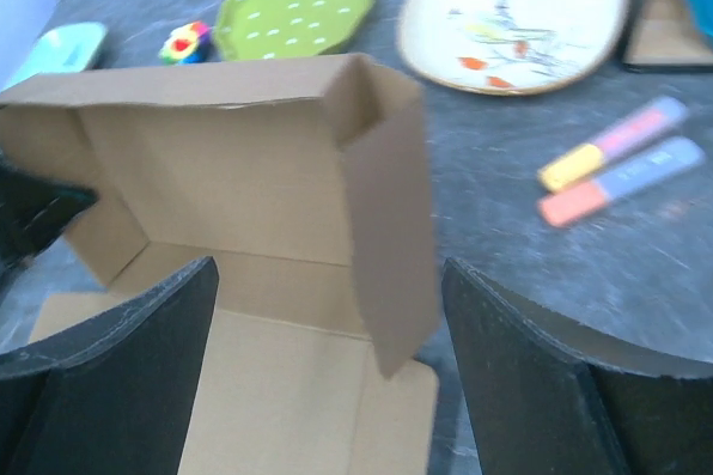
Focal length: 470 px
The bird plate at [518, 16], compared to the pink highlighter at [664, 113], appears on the left side in the image.
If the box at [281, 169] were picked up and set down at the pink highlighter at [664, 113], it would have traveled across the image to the right.
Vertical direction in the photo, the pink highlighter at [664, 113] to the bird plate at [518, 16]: up.
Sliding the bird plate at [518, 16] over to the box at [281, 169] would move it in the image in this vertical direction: down.
